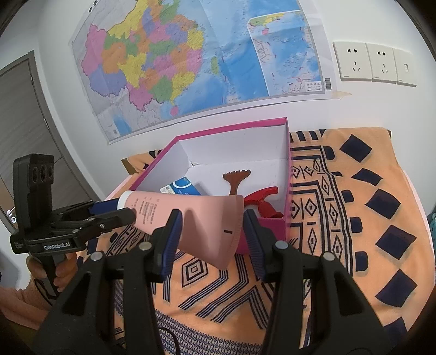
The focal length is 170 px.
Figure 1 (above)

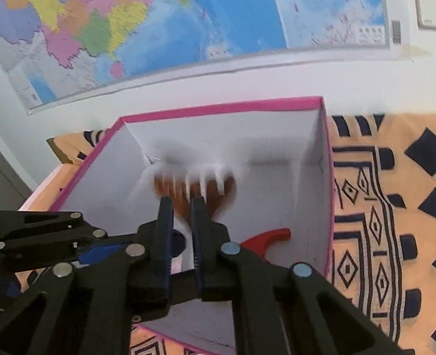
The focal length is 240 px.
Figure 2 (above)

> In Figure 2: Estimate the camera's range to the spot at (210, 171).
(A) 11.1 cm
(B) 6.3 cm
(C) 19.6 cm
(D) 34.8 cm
D
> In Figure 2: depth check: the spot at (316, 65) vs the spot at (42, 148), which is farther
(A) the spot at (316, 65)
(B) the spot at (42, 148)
B
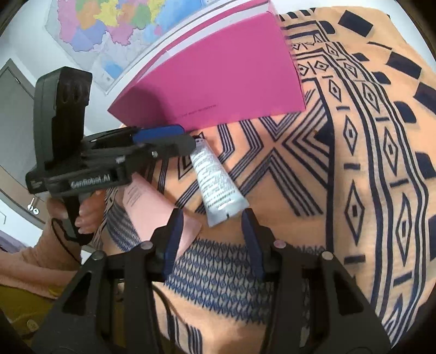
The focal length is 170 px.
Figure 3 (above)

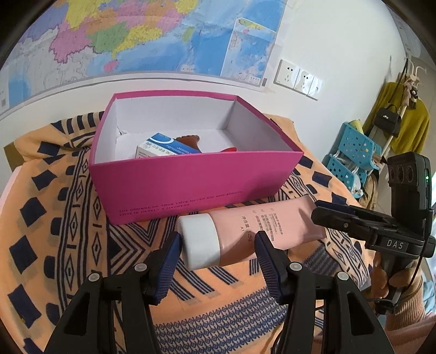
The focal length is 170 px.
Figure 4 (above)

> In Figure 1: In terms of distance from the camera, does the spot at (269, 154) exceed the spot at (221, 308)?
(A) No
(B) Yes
B
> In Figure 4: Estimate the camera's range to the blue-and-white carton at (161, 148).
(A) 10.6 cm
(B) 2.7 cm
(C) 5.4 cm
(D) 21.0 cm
D
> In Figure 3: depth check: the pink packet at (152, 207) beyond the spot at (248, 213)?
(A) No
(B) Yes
B
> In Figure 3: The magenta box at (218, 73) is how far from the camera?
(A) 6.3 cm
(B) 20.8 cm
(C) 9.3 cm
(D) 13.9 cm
D
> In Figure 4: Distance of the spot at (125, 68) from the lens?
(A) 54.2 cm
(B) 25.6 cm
B
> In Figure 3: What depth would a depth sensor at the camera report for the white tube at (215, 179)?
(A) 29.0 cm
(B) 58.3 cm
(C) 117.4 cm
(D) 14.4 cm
D
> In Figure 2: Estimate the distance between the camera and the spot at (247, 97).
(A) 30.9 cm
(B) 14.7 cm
A
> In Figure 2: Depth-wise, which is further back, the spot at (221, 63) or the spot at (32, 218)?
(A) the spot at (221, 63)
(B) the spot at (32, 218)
A
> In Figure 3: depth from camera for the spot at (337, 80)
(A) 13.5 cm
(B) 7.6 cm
A
